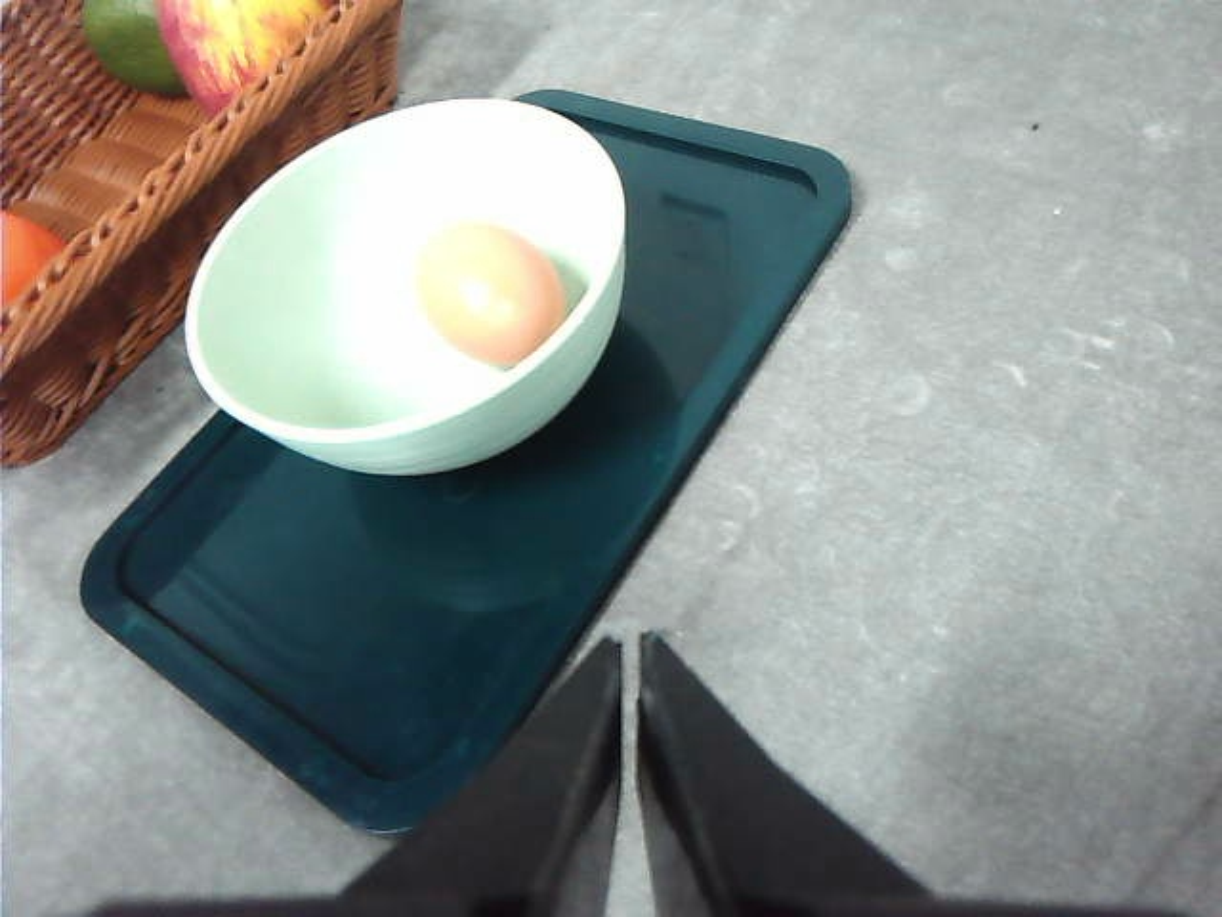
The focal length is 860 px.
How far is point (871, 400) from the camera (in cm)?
26.6
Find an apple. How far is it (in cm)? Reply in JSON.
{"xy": [226, 42], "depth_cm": 33.2}
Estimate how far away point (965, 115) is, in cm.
32.1
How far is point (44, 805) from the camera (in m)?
0.25
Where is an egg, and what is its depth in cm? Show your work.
Pixel: (489, 291)
Edge pixels: (442, 335), (532, 244)
Size in the image = √((532 - 442)² + (335 - 244)²) = 128 px
True size ≈ 3.9 cm
Depth = focal length × true size / size in the image = 860 × 3.9 / 128 = 26.2 cm
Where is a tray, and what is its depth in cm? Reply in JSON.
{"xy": [371, 625], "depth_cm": 25.6}
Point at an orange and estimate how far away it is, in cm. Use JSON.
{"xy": [27, 243], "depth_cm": 32.7}
